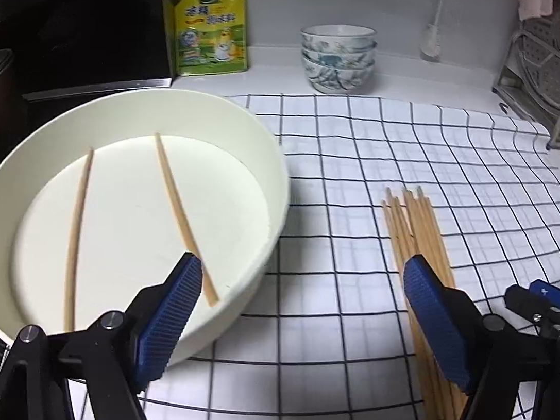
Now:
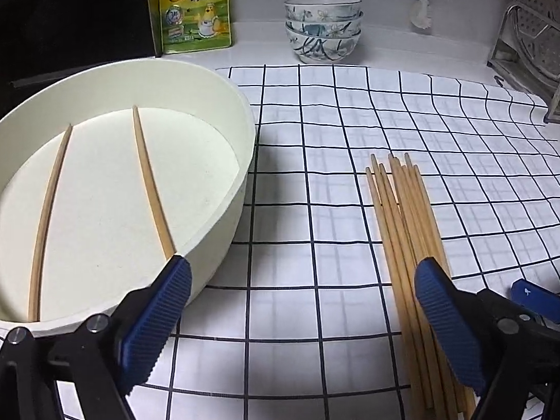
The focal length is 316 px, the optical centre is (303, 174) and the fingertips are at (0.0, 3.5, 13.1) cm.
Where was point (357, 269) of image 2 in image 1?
[376, 297]
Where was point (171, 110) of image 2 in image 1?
[193, 138]
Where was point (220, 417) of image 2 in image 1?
out of view
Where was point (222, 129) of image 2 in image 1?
[245, 160]
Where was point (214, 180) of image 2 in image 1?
[242, 213]
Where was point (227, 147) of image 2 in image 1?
[252, 180]
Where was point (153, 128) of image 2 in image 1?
[176, 155]
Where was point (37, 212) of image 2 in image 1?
[65, 235]
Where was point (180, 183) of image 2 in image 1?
[209, 213]
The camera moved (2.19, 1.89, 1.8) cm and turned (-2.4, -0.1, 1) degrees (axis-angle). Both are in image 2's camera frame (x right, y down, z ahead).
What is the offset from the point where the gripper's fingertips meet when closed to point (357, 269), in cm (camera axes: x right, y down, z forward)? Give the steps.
Match in image 1: (376, 297)
Lens distortion: too large to triangulate
Depth ≈ 22.7 cm
Right of the camera ≈ 4.0 cm
Down from the camera ≈ 7.1 cm
Offset = (right, down, depth) - fingertips = (4.0, 7.1, 22.7) - (0.0, 3.5, 13.1) = (4.0, 3.6, 9.6) cm
Between the fingers? no
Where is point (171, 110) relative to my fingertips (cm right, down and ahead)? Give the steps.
Match in image 1: (193, 138)
Lens distortion: too large to triangulate
Depth ≈ 31.9 cm
Right of the camera ≈ -14.4 cm
Down from the camera ≈ -7.0 cm
Offset = (right, down, depth) - fingertips = (-14.4, -7.0, 31.9) - (0.0, 3.5, 13.1) = (-14.4, -10.5, 18.8) cm
Between the fingers? no
